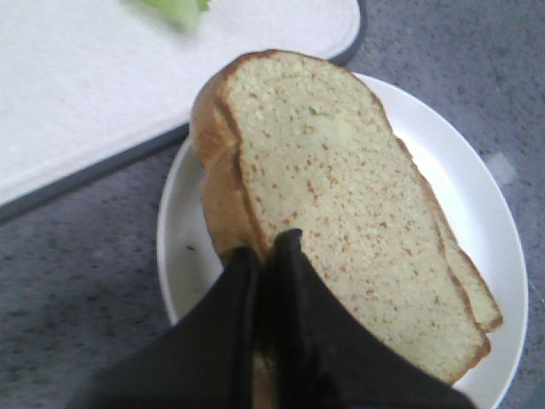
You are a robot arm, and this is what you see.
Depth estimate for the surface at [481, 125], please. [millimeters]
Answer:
Roughly 265 mm from the viewpoint.
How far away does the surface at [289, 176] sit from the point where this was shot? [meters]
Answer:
Its depth is about 0.14 m.
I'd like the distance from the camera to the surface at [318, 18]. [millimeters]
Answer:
Close to 245 mm.
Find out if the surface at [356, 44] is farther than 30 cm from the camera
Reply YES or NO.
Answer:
NO
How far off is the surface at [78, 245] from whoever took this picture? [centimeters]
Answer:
The camera is 18 cm from the surface at [78, 245].
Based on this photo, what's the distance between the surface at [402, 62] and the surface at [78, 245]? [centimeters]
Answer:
Looks like 21 cm.
